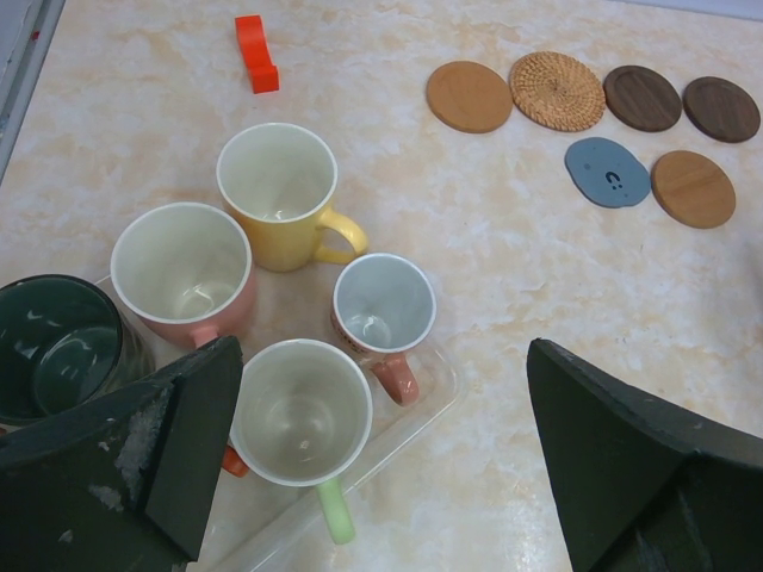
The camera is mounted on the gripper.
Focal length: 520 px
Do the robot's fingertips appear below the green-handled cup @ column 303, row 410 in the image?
No.

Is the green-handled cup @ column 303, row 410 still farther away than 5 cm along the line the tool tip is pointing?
yes

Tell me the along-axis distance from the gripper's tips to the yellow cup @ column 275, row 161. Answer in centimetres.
I'd say 23.7 cm.

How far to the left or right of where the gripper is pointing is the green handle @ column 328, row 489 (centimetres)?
I'd say 2.9 cm left.

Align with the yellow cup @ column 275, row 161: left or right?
Left, that's it.

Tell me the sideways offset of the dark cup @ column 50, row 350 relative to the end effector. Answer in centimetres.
Roughly 23.3 cm left.

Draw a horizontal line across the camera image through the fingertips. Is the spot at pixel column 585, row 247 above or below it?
In the camera image, the spot at pixel column 585, row 247 is above the fingertips.

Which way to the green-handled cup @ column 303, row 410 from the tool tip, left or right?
The green-handled cup @ column 303, row 410? left.

